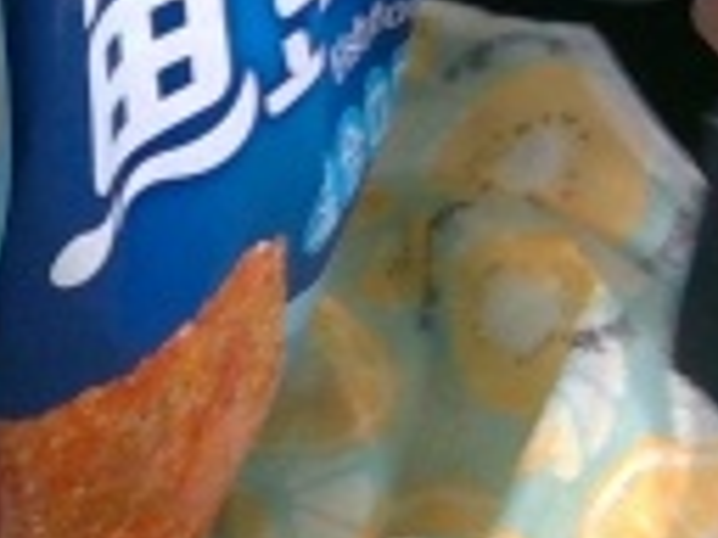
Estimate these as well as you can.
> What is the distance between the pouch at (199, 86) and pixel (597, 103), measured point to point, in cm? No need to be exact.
15 cm
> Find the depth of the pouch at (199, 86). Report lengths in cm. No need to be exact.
15 cm
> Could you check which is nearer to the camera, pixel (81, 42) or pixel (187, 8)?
pixel (81, 42)
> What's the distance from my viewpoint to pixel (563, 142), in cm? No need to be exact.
27 cm
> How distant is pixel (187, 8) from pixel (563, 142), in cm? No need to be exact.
15 cm
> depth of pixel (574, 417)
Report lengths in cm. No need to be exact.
24 cm
